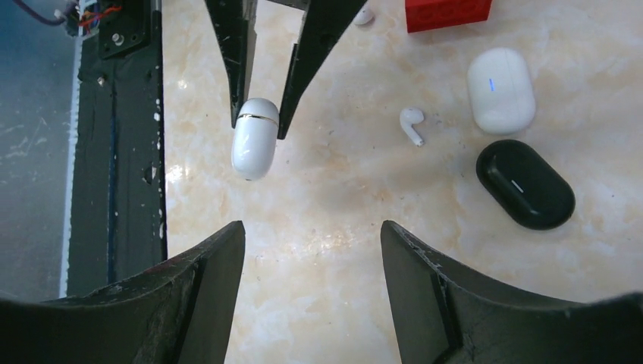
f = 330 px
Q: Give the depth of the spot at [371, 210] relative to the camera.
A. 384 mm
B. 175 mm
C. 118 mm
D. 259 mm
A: D.
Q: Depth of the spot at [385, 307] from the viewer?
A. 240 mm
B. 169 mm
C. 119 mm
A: A.
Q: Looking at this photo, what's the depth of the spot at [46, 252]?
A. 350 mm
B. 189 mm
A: A.
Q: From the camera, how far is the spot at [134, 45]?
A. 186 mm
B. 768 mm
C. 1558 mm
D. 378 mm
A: D.
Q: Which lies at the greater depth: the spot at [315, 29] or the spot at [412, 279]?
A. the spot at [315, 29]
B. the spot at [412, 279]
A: A.
